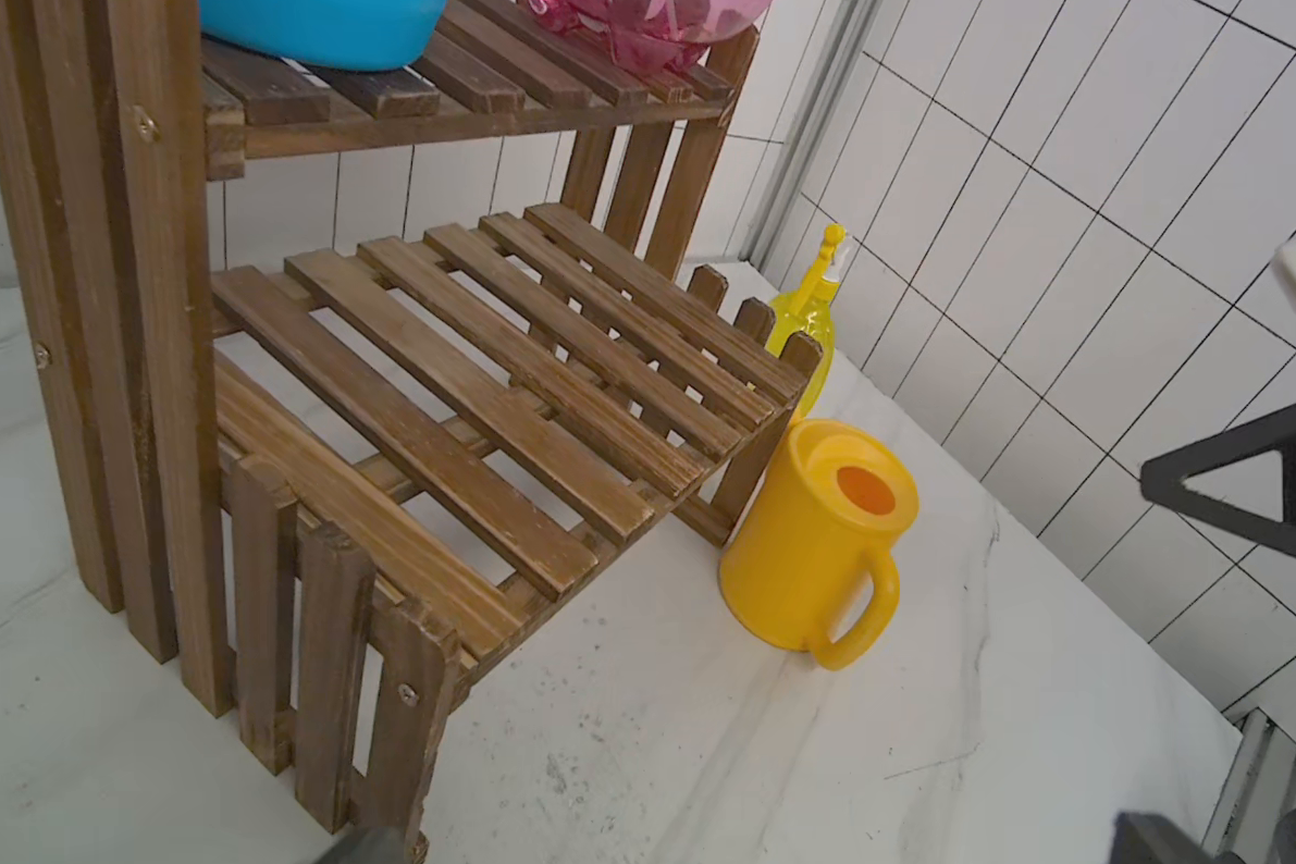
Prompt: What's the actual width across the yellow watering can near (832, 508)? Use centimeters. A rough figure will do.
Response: ~10 cm.

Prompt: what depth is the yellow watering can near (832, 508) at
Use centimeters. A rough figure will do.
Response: ~43 cm.

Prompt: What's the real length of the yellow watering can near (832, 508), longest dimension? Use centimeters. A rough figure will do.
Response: ~14 cm.

